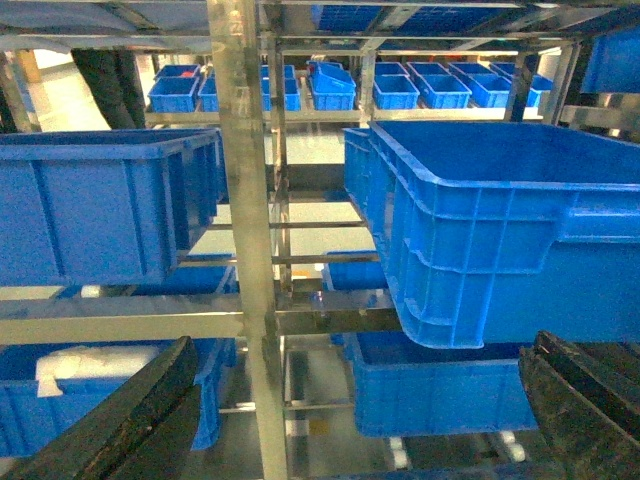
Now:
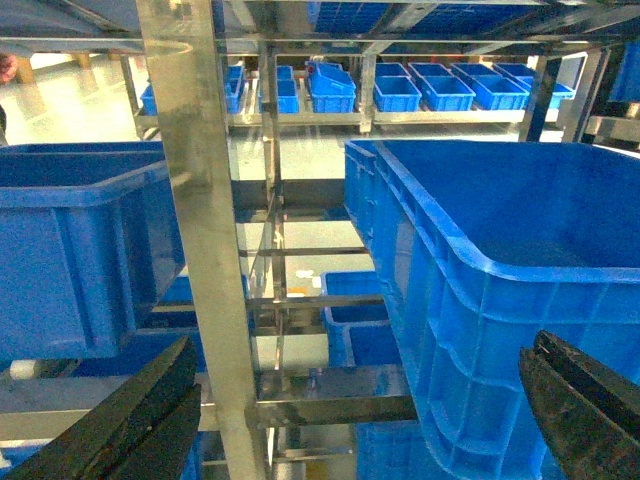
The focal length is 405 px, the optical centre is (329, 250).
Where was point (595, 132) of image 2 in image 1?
[570, 120]
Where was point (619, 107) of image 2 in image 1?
[592, 97]
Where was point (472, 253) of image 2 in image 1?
[428, 175]
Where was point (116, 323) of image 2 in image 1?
[163, 256]
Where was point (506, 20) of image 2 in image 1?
[486, 19]
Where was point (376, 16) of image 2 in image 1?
[371, 16]
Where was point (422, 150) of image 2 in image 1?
[410, 129]
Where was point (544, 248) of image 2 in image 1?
hidden
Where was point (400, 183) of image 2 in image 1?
[386, 147]
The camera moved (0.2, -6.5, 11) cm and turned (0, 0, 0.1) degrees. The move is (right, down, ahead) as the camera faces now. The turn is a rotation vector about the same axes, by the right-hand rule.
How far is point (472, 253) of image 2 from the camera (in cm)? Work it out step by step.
Match in image 1: (428, 175)
Lens distortion: small
Without the rotation = (428, 175) rotated by (0, 0, -0.1) degrees = (428, 175)
Shift in y = 175 - 253 = -78 px
Pixels from centre = 175 - 250 = -75 px
Depth = (focal length * move down - pixels from centre * move ahead) / shift = (405 * (-6.5) - (-75) * 11) / (-78) = (-2632.5 - (-825)) / (-78) = -1807.5 / (-78) = 23.2 cm
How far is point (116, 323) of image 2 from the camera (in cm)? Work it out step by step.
Match in image 1: (163, 256)
Lens distortion: small
Without the rotation = (163, 256) rotated by (0, 0, -0.1) degrees = (163, 256)
Shift in y = 256 - 323 = -67 px
Pixels from centre = 256 - 250 = 6 px
Depth = (focal length * move down - pixels from centre * move ahead) / shift = (405 * (-6.5) - 6 * 11) / (-67) = (-2632.5 - 66) / (-67) = -2698.5 / (-67) = 40.3 cm
